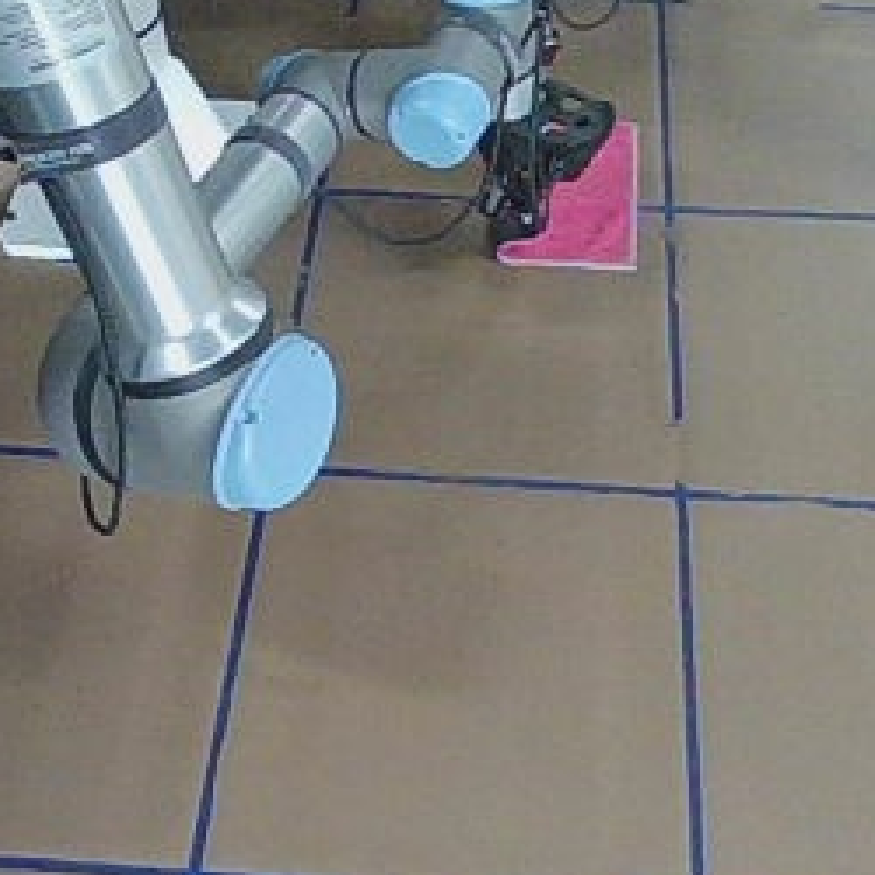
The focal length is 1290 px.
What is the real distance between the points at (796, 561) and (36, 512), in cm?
71.5
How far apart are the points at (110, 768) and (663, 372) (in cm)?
67.0
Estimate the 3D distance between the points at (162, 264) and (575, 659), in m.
0.546
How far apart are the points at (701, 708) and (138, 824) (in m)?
0.482
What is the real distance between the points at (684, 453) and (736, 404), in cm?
8.7
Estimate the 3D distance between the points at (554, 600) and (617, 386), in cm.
26.5
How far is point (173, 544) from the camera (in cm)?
120.7
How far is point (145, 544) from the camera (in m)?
1.206
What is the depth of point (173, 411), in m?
0.814
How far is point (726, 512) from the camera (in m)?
1.226
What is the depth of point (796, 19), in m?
1.684
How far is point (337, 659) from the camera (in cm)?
113.6
